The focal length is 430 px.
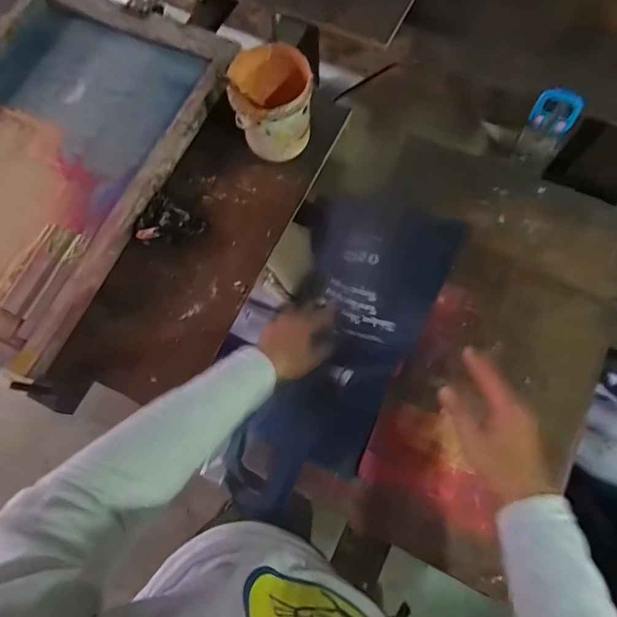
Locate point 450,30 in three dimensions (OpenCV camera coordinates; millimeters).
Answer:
(451, -884, 1357)

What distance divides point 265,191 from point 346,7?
0.447m

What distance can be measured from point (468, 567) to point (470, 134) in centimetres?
140.4

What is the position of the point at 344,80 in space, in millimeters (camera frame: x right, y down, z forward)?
(161, -1009, 1884)

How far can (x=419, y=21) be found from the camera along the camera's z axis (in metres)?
1.344

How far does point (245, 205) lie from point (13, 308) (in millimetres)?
387

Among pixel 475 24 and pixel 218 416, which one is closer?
pixel 218 416

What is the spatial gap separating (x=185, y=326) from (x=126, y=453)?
26.9 cm

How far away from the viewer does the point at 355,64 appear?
199.0 cm

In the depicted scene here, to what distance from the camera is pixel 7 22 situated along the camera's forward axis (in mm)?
824

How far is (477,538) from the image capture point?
0.529m

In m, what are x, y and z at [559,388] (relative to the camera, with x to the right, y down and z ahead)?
(0.360, 0.115, 0.613)

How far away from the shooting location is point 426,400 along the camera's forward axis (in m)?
0.584

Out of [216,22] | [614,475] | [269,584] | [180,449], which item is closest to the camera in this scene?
[269,584]

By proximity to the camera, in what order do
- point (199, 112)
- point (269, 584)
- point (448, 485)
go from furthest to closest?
point (199, 112), point (448, 485), point (269, 584)

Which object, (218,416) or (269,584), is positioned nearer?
(269,584)

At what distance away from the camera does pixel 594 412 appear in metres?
1.271

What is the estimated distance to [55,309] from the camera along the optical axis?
2.051 ft

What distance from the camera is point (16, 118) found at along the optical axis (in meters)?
0.788

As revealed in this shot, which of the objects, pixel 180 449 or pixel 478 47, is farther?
pixel 478 47

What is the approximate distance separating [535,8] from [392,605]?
1.876 metres

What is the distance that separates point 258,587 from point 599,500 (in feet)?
3.750

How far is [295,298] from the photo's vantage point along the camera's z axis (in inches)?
30.26
